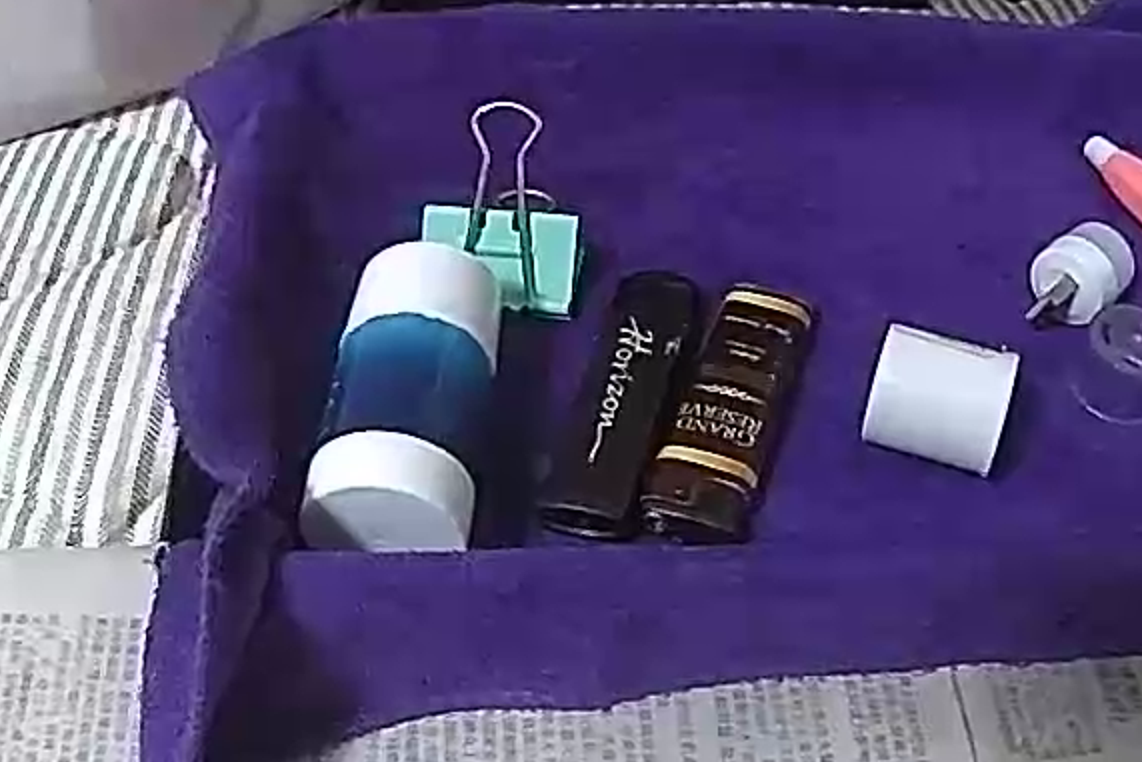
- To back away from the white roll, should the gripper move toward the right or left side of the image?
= left
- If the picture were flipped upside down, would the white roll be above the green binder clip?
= yes
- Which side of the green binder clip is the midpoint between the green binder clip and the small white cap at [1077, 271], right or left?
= right
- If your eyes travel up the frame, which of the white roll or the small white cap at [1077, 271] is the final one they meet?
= the small white cap
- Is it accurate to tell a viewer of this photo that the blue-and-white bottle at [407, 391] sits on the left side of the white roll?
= yes
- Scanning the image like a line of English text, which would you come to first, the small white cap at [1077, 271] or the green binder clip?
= the green binder clip
